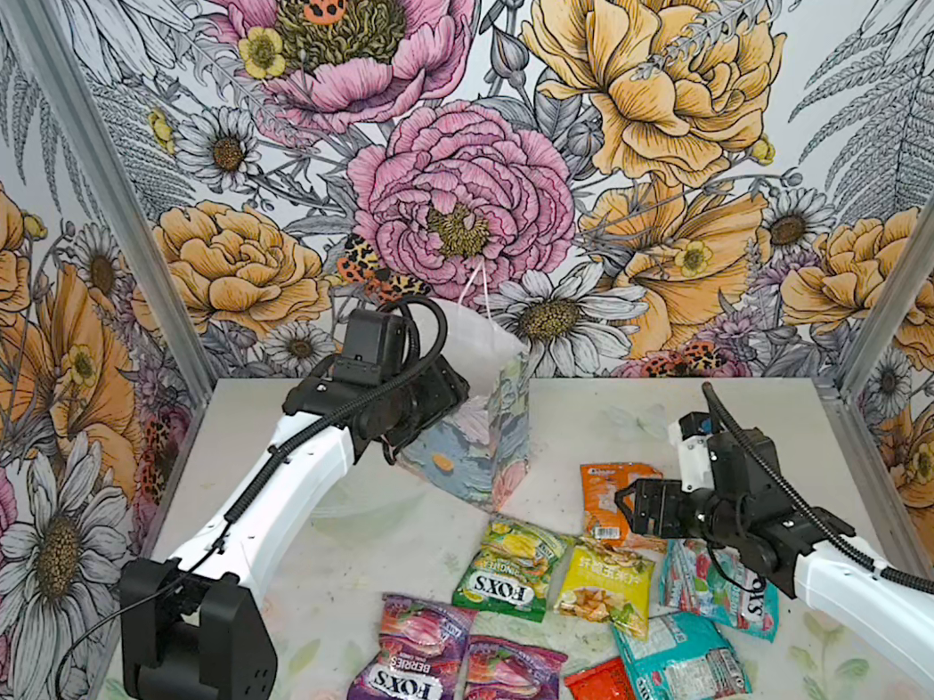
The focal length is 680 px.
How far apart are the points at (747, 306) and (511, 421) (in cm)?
49.0
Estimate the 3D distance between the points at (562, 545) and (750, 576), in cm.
26.7
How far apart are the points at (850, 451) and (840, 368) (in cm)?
18.8
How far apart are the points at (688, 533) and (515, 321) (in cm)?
54.9
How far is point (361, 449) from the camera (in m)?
0.638
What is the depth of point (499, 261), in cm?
108.2
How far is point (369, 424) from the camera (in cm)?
62.5
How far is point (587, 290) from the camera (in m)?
1.126
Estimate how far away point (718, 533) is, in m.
0.721
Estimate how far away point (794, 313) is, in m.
1.167
